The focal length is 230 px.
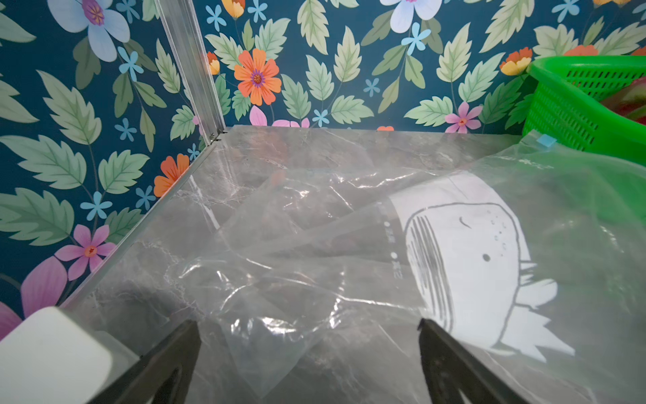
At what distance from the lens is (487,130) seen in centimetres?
40.3

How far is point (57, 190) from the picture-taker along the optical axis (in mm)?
241

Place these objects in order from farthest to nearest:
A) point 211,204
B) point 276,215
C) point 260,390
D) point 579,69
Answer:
point 579,69 → point 211,204 → point 276,215 → point 260,390

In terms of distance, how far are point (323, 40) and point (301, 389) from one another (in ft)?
1.397

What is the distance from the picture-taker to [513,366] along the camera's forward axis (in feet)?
0.500

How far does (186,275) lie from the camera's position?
0.702 feet

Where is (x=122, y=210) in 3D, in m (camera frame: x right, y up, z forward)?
(-0.256, -0.009, 0.305)

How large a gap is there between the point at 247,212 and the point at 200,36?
32.2 cm

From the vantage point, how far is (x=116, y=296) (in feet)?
0.671

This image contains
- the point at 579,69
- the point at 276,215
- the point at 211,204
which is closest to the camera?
the point at 276,215

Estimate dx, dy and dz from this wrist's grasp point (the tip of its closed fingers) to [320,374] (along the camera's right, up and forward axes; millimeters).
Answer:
(5, -60, 59)

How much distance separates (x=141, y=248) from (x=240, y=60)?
13.03 inches

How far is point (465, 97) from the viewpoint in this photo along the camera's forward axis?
0.381 meters

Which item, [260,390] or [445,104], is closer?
[260,390]

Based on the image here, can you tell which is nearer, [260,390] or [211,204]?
[260,390]

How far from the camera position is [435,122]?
411 mm

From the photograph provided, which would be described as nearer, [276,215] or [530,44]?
[276,215]

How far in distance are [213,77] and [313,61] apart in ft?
0.633

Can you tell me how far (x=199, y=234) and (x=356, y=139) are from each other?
29.4cm

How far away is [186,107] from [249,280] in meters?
0.347

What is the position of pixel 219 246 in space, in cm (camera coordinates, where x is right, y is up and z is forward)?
(-9.7, -4.2, 23.7)

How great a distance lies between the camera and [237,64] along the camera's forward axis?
1.339 feet

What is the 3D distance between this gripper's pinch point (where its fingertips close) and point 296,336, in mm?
90

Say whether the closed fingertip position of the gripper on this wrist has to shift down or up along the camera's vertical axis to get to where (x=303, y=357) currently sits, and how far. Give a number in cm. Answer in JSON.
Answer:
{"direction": "down", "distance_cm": 5.3}

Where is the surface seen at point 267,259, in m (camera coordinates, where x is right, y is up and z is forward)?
(-0.044, -0.052, 0.222)

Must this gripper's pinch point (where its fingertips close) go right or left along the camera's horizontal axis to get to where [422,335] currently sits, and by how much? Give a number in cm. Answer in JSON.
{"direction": "right", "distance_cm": 4.5}

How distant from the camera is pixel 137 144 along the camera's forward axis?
0.325 m
